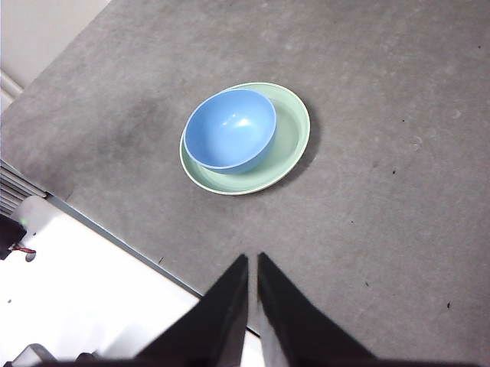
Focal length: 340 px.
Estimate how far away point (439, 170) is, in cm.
42.7
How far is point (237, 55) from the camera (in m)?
0.624
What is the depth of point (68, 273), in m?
0.497
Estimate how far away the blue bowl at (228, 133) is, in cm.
48.7
